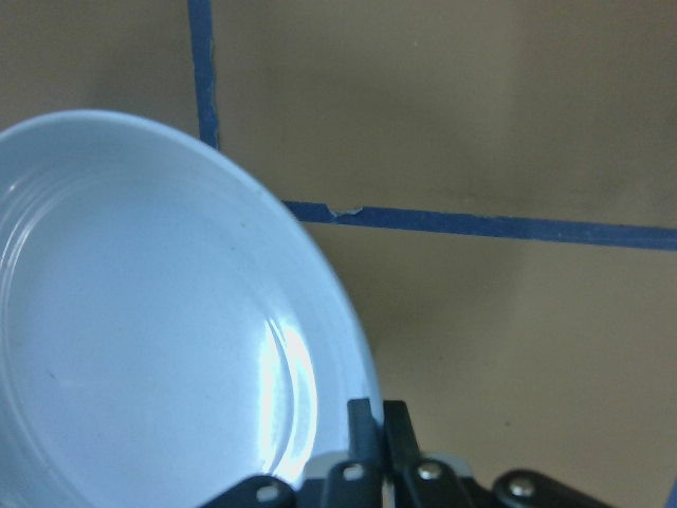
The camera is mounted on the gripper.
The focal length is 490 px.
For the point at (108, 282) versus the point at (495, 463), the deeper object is the point at (495, 463).
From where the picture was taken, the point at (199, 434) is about 197 millimeters away.
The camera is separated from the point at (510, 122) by 192 millimeters.
